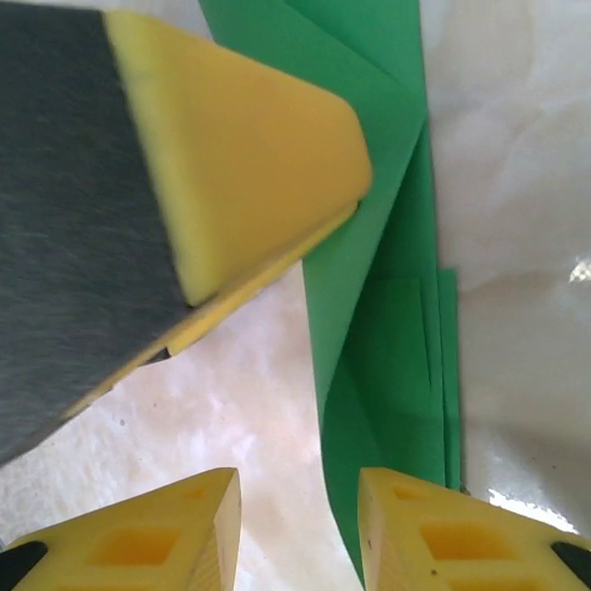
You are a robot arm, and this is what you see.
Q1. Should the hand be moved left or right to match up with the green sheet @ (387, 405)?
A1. Right

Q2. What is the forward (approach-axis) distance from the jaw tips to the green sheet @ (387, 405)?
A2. 0.029 meters

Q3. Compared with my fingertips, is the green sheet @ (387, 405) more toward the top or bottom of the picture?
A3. Top

